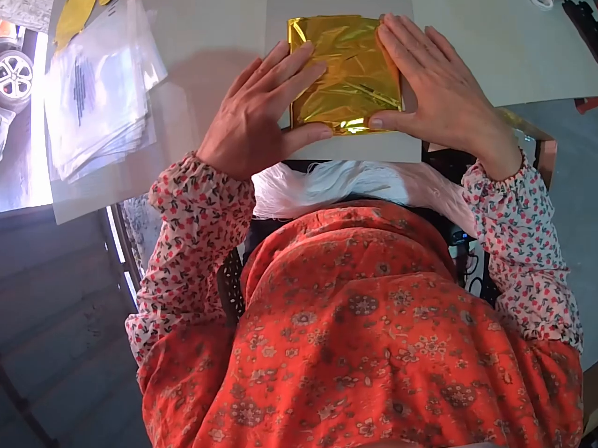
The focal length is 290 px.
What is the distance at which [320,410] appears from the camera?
184 mm

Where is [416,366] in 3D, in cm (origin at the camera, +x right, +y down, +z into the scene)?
(9.7, 12.1, 20.5)

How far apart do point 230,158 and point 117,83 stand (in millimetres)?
230

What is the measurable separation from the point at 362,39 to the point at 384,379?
0.324 metres

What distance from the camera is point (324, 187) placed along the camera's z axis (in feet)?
1.576

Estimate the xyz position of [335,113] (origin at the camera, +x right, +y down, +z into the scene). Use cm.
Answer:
(3.7, -11.1, 27.2)

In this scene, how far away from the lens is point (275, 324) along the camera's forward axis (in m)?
0.258

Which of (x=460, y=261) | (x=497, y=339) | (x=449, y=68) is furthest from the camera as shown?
(x=460, y=261)

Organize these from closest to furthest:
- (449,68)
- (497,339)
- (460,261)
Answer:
1. (497,339)
2. (449,68)
3. (460,261)

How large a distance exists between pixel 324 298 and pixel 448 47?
293 mm

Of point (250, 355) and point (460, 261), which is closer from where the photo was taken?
point (250, 355)

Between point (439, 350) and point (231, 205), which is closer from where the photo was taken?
point (439, 350)

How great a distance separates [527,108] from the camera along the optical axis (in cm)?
90.8

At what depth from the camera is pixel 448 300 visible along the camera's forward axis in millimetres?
242

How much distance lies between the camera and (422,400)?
0.564ft

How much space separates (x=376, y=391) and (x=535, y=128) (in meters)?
1.179

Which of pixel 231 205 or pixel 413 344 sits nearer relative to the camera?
pixel 413 344

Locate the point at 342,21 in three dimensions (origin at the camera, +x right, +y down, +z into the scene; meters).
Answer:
(0.046, -0.215, 0.248)

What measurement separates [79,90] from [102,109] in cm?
7.6

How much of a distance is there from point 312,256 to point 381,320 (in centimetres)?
12.6

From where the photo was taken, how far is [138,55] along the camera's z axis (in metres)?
0.284

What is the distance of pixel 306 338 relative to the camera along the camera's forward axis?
234 millimetres

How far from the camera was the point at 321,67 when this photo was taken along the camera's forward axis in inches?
10.02
